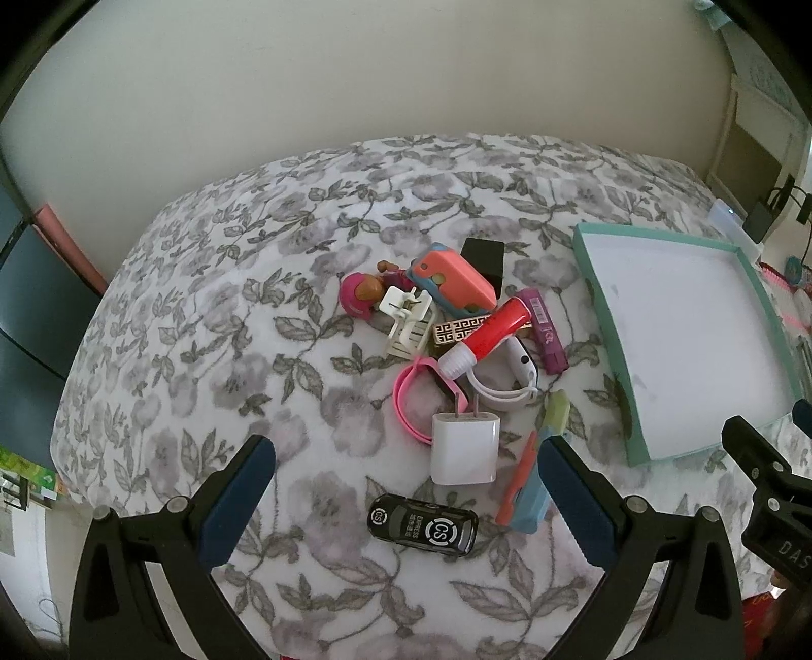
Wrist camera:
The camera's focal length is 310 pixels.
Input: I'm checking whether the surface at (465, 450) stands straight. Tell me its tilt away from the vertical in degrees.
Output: 62
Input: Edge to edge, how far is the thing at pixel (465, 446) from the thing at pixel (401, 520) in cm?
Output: 1.3
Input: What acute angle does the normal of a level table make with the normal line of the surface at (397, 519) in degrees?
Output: 22
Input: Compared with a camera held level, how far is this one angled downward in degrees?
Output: 56
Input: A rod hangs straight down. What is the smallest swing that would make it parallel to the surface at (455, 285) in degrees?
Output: 21
